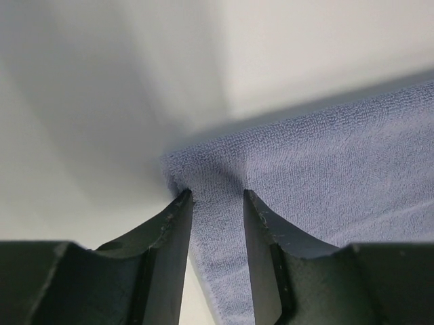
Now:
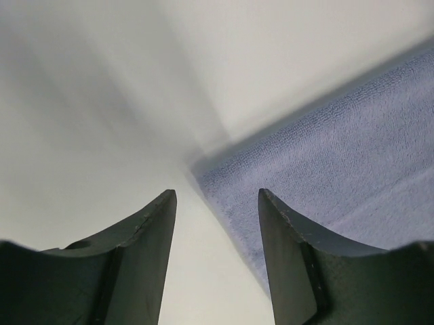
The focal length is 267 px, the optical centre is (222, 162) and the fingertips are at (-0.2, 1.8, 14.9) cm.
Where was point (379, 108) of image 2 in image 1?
[400, 125]
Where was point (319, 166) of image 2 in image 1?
[315, 177]
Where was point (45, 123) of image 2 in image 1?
out of view
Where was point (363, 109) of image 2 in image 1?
[388, 121]
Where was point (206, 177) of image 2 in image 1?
[174, 159]
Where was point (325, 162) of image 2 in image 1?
[323, 174]
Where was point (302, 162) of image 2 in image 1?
[297, 167]
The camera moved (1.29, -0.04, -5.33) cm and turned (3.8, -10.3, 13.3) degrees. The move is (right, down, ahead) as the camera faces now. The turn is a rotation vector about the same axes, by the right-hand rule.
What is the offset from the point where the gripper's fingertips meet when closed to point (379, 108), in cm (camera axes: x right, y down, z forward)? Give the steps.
In image 1: (400, 125)
Lens distortion: small
Without the rotation = (400, 125) rotated by (-3.8, 10.3, -13.3) degrees = (462, 87)
Shift in x = 462 - 379 = 83 px
Pixels from centre = 462 - 222 = 240 px
Depth = (focal length * move right - pixels from centre * move ahead) / shift = (267 * 1.29 - 240 * (-5.33)) / 83 = (344.43 - (-1279.2)) / 83 = 1623.63 / 83 = 19.6 cm
Right of the camera = (x - centre x) * depth / focal length = (379 - 222) * 19.6 / 267 = 11.5 cm
Down from the camera = (y - centre y) * depth / focal length = (108 - 162) * 19.6 / 267 = -4.0 cm
From the fingertips = (right, down, depth) - fingertips = (11.5, -4.0, 19.6) - (-0.2, 1.8, 14.9) = (11.7, -5.8, 4.7) cm
Between the fingers? no
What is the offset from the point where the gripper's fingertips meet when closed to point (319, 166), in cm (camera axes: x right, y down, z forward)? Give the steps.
In image 1: (315, 177)
Lens distortion: small
Without the rotation = (315, 177) rotated by (-3.8, 10.3, -13.3) degrees = (376, 167)
Shift in x = 376 - 319 = 57 px
Pixels from centre = 376 - 222 = 154 px
Depth = (focal length * move right - pixels from centre * move ahead) / shift = (267 * 1.29 - 154 * (-5.33)) / 57 = (344.43 - (-820.82)) / 57 = 1165.25 / 57 = 20.4 cm
Right of the camera = (x - centre x) * depth / focal length = (319 - 222) * 20.4 / 267 = 7.4 cm
Down from the camera = (y - centre y) * depth / focal length = (166 - 162) * 20.4 / 267 = 0.3 cm
From the fingertips = (right, down, depth) - fingertips = (7.4, 0.3, 20.4) - (-0.2, 1.8, 14.9) = (7.6, -1.5, 5.5) cm
Between the fingers? no
